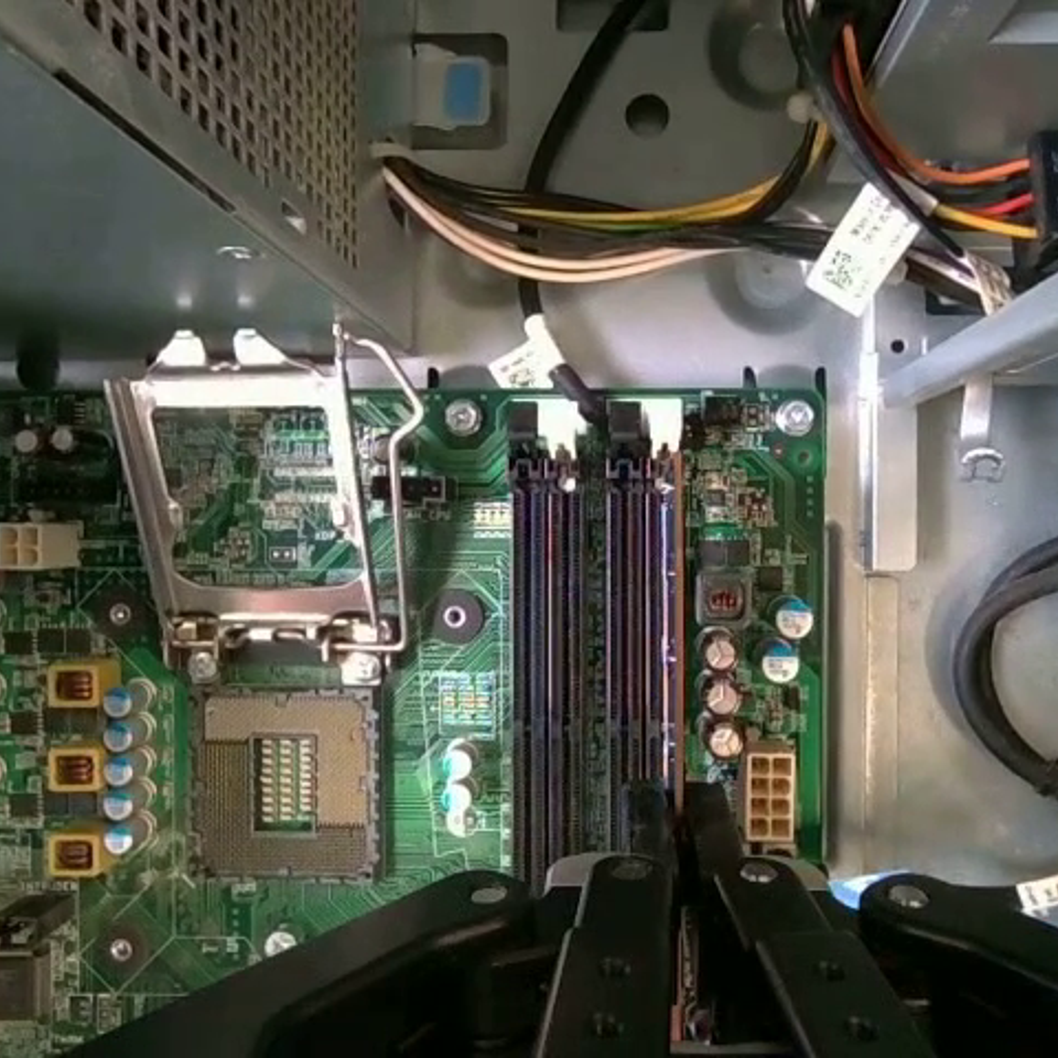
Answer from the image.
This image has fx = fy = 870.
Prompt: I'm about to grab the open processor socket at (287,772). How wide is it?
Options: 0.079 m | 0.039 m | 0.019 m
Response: 0.039 m

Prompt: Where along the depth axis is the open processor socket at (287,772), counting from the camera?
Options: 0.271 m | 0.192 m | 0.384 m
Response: 0.192 m

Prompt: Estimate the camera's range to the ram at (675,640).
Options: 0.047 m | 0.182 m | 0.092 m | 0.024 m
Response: 0.182 m

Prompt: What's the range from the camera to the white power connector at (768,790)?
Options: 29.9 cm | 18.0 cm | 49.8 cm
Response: 18.0 cm

